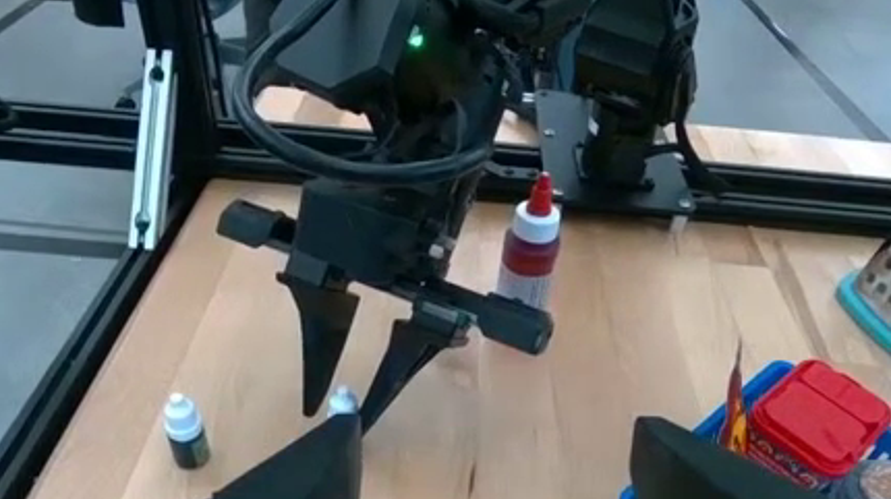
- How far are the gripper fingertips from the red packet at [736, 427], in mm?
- The straight-line distance between the gripper tips and the red packet at [736, 427] is 242 millimetres.
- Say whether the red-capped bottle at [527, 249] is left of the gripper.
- Nope.
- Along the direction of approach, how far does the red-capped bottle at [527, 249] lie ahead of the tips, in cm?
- The gripper's remaining advance to be level with the red-capped bottle at [527, 249] is 30.6 centimetres.
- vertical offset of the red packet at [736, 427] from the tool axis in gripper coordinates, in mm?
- The up/down offset of the red packet at [736, 427] from the tool axis, in gripper coordinates, is 95 millimetres down.
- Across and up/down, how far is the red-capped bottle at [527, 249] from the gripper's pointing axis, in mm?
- The in-plane displacement from the gripper axis to the red-capped bottle at [527, 249] amounts to 42 millimetres to the right and 41 millimetres down.
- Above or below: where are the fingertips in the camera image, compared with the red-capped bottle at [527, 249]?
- The fingertips appear below the red-capped bottle at [527, 249] in the camera image.
